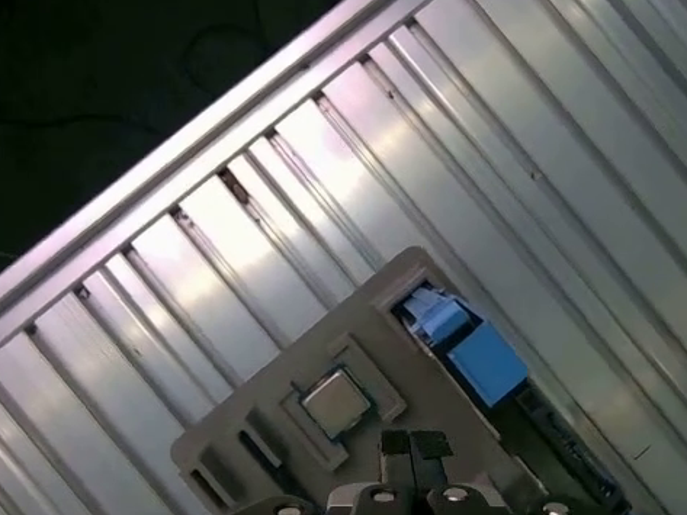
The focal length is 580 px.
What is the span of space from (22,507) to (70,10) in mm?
1132

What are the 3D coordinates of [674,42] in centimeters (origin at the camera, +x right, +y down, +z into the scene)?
(22.6, -14.7, 37.3)

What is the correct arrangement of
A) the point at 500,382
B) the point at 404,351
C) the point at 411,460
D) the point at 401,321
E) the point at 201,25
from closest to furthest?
the point at 411,460
the point at 500,382
the point at 401,321
the point at 404,351
the point at 201,25

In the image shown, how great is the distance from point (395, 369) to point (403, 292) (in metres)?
0.061

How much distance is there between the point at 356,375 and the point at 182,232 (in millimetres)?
145

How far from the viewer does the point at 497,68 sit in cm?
37.7

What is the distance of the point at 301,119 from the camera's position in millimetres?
378

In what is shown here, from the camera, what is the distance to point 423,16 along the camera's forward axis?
37.7cm

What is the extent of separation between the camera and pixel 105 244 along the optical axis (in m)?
0.380

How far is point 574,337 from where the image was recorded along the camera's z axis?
37.4 cm

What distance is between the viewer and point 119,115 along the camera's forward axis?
3.991 feet

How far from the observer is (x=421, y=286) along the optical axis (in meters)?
0.335

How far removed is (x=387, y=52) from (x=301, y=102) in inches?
2.59

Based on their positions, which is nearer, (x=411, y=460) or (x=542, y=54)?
(x=411, y=460)

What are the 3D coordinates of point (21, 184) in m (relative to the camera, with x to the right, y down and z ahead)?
(-0.674, -0.153, 1.226)

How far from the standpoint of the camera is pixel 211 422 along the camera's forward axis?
37.0cm

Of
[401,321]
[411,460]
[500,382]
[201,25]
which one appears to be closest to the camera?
[411,460]

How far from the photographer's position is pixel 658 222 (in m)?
0.374

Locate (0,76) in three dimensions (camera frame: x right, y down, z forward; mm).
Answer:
(-716, -380, 1217)

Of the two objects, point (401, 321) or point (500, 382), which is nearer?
point (500, 382)

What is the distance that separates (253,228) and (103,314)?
0.368 feet

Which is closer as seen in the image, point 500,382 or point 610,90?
point 500,382

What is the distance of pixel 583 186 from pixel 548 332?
0.330 ft
